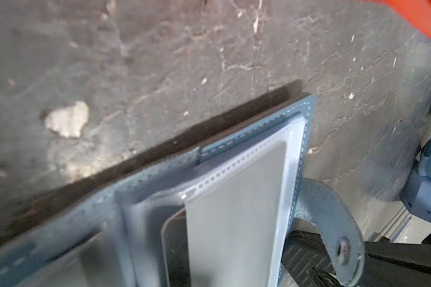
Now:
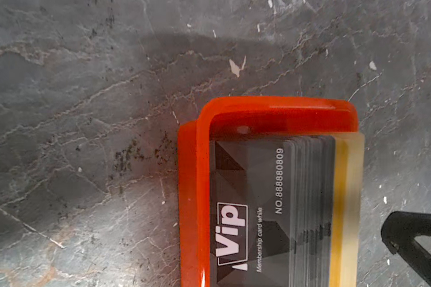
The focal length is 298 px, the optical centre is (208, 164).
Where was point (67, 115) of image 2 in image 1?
out of view
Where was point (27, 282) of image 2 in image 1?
out of view
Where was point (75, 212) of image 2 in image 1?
out of view
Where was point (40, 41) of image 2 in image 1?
out of view
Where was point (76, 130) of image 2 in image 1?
out of view
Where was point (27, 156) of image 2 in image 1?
out of view
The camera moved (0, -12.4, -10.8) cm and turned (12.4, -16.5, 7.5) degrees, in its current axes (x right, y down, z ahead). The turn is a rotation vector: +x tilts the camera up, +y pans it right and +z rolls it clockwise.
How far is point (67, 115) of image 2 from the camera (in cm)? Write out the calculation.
Match in image 1: out of view, so can't triangulate
Depth ~ 12.3 cm
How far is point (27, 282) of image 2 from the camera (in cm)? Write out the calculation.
Match in image 1: out of view, so can't triangulate
Depth ~ 12.2 cm
